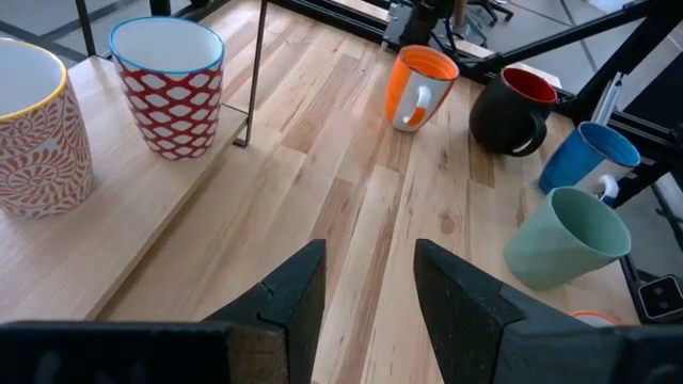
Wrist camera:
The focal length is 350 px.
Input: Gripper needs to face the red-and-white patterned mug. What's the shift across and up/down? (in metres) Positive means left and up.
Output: [0.144, 0.043]
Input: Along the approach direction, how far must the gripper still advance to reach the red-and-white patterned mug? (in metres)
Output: 0.177
